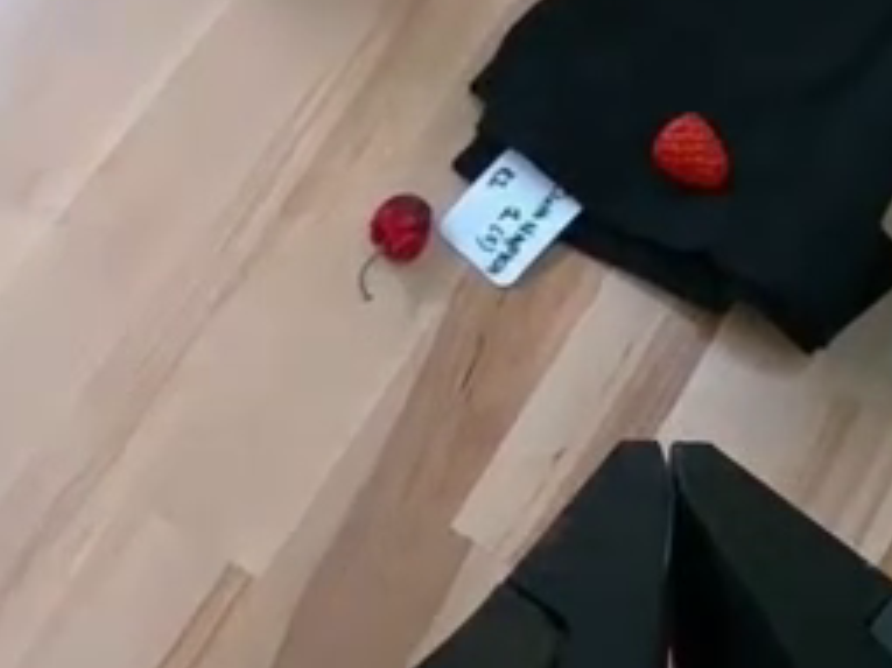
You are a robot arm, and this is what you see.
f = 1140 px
For someone standing across from the camera and looking straight back at it, is the small white tag at (515, 208) to the left or right of the red berry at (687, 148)?
=> right
Where would you grab the red berry, its left or right side, to pull it out toward the nearest side edge of the image?
=> right
